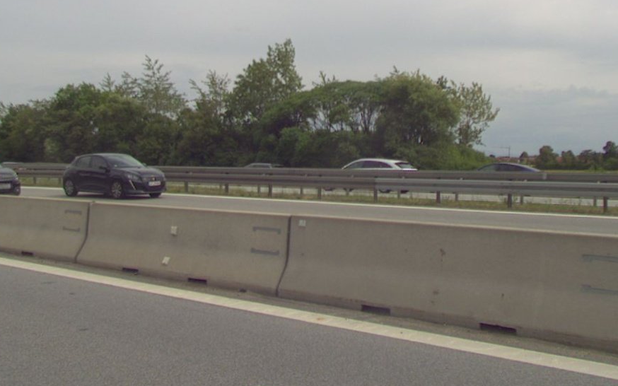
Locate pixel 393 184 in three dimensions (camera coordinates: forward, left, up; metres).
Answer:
(20.25, -2.37, 0.24)

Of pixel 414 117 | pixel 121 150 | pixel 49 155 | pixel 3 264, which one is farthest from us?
pixel 49 155

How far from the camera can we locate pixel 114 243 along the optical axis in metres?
9.02

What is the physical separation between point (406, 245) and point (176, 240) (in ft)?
10.0

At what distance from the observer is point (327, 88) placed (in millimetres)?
56085

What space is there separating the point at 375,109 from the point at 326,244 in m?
45.8

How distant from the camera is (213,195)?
25.5 meters

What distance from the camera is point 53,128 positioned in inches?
3033

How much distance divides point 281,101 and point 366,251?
57441 millimetres

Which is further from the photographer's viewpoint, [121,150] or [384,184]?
[121,150]

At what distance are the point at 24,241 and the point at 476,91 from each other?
1988 inches

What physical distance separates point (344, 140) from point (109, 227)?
140 feet

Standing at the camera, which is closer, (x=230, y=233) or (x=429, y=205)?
(x=230, y=233)

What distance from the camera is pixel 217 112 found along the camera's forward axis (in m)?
71.2

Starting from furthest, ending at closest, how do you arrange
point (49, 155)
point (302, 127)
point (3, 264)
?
point (49, 155), point (302, 127), point (3, 264)

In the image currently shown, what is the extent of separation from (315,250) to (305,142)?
151 ft

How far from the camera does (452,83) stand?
188 ft

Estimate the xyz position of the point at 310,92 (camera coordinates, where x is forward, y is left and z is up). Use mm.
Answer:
(58484, -105, 8184)

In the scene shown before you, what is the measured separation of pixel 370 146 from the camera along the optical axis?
5263 centimetres

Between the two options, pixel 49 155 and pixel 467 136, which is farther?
pixel 49 155

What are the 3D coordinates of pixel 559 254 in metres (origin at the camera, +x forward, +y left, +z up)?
(5.75, -1.97, -0.46)

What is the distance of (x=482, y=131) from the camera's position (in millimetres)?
61453

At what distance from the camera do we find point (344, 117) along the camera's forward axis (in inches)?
2035
